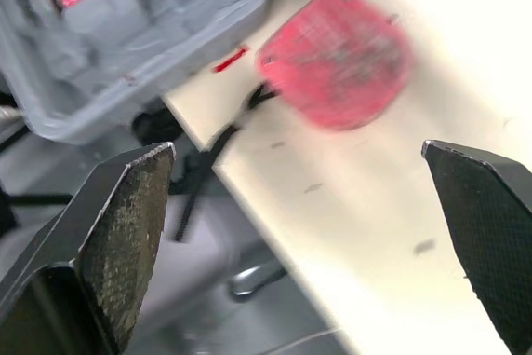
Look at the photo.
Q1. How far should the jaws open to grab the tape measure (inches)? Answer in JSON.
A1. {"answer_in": 2.3}

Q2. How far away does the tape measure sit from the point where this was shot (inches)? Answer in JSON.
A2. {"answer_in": 6.1}

